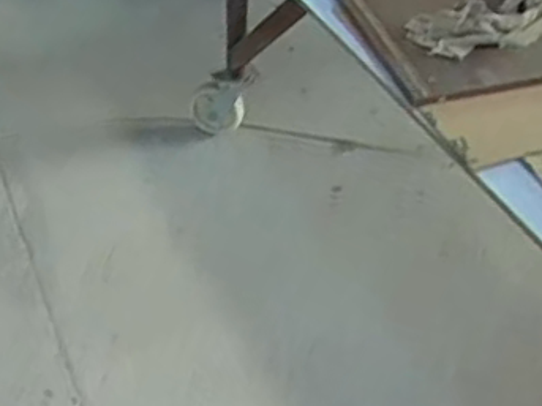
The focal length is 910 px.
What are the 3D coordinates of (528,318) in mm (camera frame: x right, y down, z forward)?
(511, 229, 1786)

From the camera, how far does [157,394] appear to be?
5.280ft

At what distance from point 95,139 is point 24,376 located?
0.583 meters

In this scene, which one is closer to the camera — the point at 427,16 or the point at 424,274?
the point at 427,16

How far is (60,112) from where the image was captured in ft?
6.643

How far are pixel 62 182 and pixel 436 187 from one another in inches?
31.96

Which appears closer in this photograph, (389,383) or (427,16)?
(427,16)

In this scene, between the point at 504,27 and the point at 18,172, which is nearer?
the point at 504,27

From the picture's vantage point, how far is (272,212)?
6.418 ft

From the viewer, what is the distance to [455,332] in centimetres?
176.5

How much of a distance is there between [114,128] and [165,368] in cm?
63.1

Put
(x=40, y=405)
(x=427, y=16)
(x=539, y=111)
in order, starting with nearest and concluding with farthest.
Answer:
(x=539, y=111)
(x=427, y=16)
(x=40, y=405)

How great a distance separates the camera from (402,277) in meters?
1.848

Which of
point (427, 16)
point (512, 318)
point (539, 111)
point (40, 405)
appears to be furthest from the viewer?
point (512, 318)

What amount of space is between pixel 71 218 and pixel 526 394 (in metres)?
0.969

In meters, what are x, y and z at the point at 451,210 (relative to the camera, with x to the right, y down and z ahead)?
(0.390, 0.017, 1.963)

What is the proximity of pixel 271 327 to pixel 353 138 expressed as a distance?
24.42 inches

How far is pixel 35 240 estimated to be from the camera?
1.897 m

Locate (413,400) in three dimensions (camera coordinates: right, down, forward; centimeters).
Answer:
(25.9, 35.9, 163.4)

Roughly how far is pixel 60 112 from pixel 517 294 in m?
1.057

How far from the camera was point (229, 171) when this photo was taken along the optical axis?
204.3 centimetres

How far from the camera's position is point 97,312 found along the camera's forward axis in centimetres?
170.2

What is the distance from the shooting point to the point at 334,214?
1.968 metres
